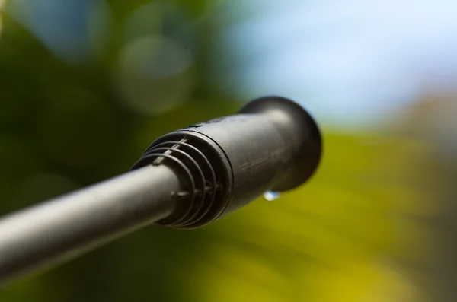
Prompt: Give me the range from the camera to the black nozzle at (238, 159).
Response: The distance from the camera to the black nozzle at (238, 159) is 24.5cm.

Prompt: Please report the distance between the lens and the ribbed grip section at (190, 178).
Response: The distance from the camera to the ribbed grip section at (190, 178) comes out to 22.8cm.

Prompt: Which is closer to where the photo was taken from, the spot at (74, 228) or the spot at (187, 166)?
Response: Checking the spot at (74, 228) against the spot at (187, 166), the one with less depth is the spot at (74, 228).

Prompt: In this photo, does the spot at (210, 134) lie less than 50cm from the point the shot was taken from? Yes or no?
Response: Yes

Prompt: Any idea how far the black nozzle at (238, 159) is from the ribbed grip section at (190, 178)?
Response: Taking depth into account, the black nozzle at (238, 159) and the ribbed grip section at (190, 178) are 2.3cm apart.

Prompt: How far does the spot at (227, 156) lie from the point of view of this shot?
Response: From the viewpoint of this photo, the spot at (227, 156) is 24.0cm away.

